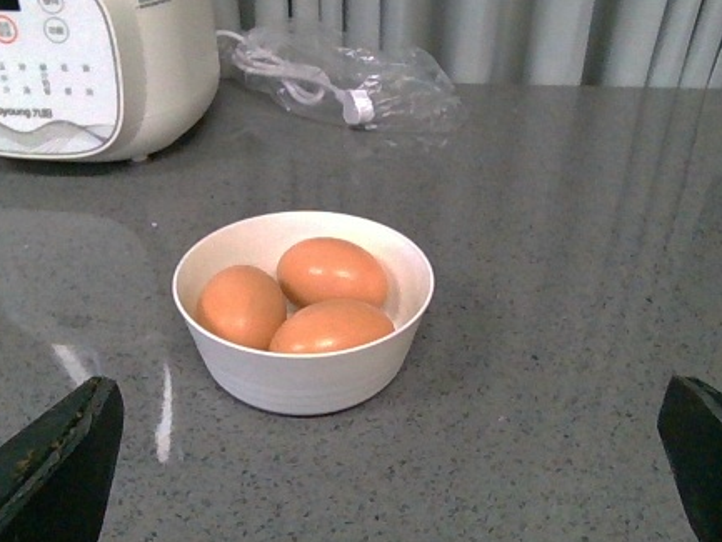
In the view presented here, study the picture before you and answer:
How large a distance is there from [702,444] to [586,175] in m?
0.462

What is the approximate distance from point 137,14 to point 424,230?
24.4 cm

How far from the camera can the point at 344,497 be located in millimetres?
258

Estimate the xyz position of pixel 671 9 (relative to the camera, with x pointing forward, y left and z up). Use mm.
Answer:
(691, -321, 272)

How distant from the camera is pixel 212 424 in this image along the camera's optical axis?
28.7 cm

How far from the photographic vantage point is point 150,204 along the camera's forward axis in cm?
46.4

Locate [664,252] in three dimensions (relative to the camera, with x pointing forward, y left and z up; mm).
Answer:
(425, -190, 12)

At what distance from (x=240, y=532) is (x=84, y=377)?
0.118 metres

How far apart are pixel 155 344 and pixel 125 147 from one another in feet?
0.693

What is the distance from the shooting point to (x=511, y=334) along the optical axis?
34.9cm

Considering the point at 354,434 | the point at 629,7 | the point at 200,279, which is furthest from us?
the point at 629,7

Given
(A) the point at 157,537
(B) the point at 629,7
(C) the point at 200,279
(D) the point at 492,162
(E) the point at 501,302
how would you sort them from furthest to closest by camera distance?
(B) the point at 629,7, (D) the point at 492,162, (E) the point at 501,302, (C) the point at 200,279, (A) the point at 157,537

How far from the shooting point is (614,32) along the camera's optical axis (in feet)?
2.354

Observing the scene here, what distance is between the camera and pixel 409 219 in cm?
45.5

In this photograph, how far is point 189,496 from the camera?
256mm

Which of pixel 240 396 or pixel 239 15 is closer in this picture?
pixel 240 396

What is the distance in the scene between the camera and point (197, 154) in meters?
0.543

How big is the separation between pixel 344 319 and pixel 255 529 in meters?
0.089

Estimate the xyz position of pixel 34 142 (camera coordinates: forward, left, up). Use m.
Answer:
(0.464, 0.237, 0.093)

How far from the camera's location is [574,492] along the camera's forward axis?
265 mm

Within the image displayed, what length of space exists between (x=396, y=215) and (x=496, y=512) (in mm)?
243

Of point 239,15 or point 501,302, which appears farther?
point 239,15

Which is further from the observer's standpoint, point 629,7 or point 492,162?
point 629,7
